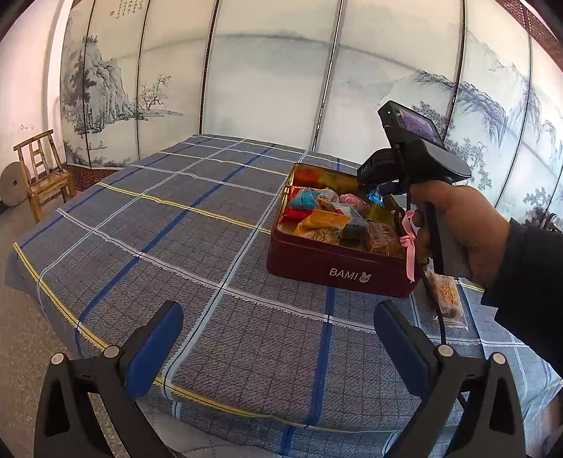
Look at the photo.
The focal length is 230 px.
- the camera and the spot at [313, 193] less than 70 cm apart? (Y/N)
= Y
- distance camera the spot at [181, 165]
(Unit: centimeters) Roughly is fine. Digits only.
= 46
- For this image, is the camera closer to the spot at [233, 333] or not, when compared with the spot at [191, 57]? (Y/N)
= Y
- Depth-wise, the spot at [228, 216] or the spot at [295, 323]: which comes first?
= spot at [295, 323]
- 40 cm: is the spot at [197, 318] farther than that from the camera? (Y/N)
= N
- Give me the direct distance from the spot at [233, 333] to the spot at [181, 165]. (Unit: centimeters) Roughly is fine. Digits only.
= 41
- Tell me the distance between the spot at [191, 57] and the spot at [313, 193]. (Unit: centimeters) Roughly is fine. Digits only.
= 91
